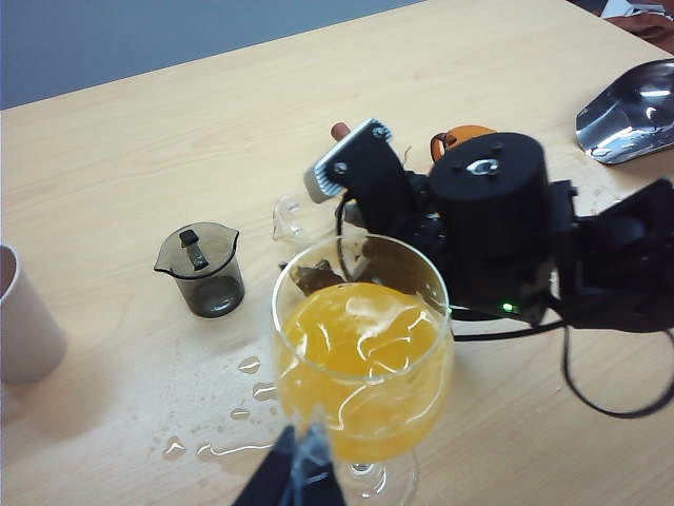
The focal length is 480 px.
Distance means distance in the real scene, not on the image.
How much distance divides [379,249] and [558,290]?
0.12m

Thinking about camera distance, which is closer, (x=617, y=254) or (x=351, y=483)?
(x=617, y=254)

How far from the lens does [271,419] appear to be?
1.143 ft

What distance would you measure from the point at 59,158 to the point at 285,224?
0.29 meters

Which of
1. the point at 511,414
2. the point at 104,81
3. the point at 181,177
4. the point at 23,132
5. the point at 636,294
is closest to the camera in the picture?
the point at 636,294

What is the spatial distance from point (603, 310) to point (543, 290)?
0.04m

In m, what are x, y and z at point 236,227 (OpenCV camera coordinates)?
(-0.109, -0.027, 0.474)

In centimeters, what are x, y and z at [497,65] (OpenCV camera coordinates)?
(20.7, -25.8, 65.7)

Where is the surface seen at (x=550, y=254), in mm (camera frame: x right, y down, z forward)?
(112, 0, 263)

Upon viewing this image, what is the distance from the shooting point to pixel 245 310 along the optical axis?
16.14 inches

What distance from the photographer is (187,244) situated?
0.40 meters

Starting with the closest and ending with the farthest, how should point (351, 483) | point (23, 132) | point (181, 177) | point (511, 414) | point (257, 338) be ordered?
point (351, 483) → point (511, 414) → point (257, 338) → point (181, 177) → point (23, 132)

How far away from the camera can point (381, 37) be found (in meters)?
0.72

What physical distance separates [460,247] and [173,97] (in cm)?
50.0

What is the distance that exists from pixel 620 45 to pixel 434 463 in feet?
2.15

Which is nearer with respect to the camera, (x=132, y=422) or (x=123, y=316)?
(x=132, y=422)

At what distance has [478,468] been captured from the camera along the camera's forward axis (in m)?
0.32

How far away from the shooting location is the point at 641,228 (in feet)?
0.76

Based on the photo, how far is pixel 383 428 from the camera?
18.4cm

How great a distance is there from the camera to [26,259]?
0.45 m

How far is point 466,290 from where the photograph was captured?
29.5 centimetres

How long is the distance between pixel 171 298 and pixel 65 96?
0.39 metres

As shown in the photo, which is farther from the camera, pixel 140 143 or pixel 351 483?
pixel 140 143
